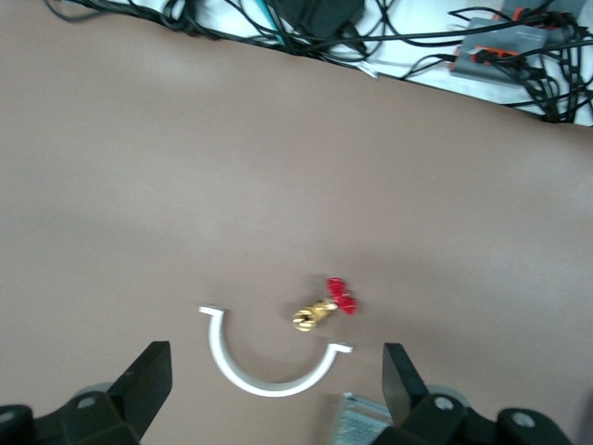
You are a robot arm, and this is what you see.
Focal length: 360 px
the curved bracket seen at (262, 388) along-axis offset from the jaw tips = 28 cm
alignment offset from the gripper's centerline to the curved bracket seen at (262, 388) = 4 cm left, 17 cm down
